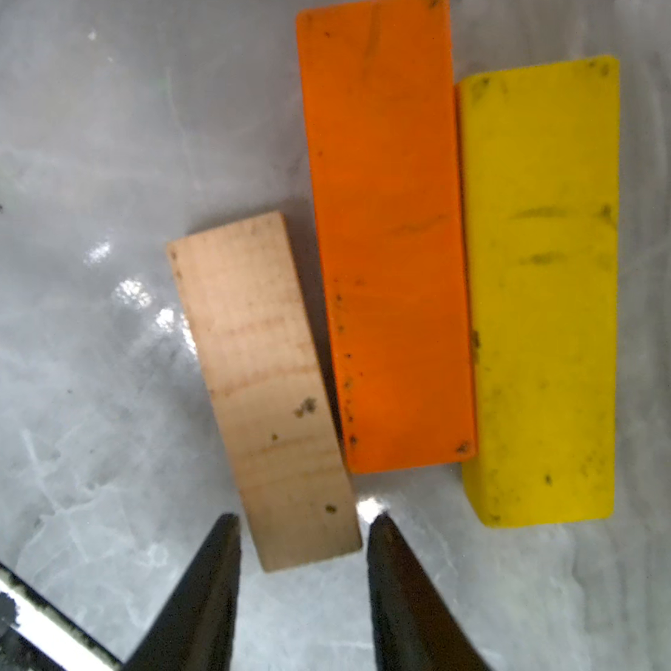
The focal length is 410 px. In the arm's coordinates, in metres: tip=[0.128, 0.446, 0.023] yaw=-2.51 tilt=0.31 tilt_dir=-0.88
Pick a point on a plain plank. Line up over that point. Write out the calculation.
Plain plank: at (263, 384)
Where the gripper would land: (303, 538)
Offset right in the image ~ -0.009 m
Offset up in the image ~ 0.035 m
Image right, in the arm's axes = (cos(yaw), sin(yaw)) = (cos(-2.51), sin(-2.51)) = (-0.807, -0.590)
Image up, in the arm's axes = (-sin(yaw), cos(yaw)) = (0.590, -0.807)
Move = offset right * image right + offset up * image up = -0.009 * (-0.807, -0.590) + 0.035 * (0.590, -0.807) = (0.028, -0.023) m
New position = tip + move = (0.128, 0.446) + (0.028, -0.023) = (0.156, 0.423) m
Length of the move = sqrt(0.028**2 + (-0.023)**2) = 0.036 m
Already lined up (within 0.02 m)? 0.036 >= 0.02, so no
